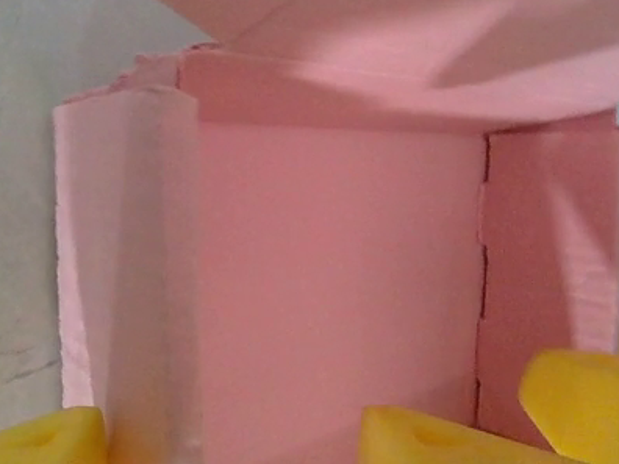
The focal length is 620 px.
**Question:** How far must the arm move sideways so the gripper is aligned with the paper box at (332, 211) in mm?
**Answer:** 26 to the right

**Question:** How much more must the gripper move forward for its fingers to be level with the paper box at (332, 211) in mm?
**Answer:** 73

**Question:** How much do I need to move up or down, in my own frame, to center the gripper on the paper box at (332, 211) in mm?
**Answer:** 2 up

